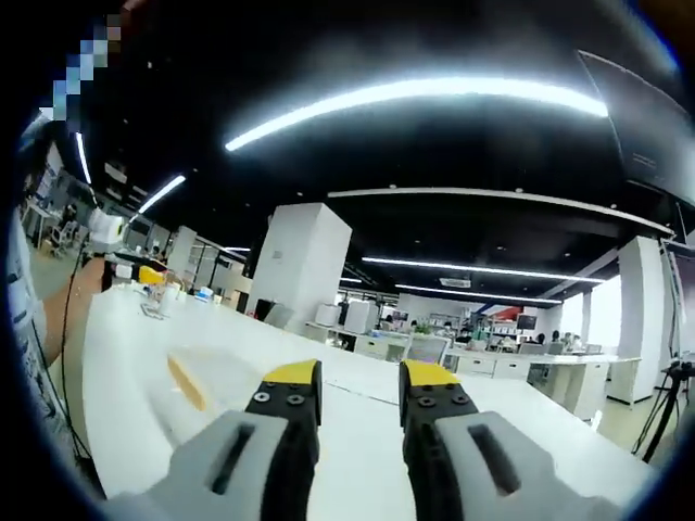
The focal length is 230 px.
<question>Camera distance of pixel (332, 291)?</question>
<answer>Around 376.9 cm</answer>
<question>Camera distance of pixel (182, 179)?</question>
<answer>Around 322.7 cm</answer>
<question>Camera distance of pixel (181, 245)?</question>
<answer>Around 465.3 cm</answer>
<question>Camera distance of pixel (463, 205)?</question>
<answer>Around 288.0 cm</answer>
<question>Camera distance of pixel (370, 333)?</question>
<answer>Around 267.3 cm</answer>
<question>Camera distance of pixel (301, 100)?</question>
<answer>Around 180.3 cm</answer>
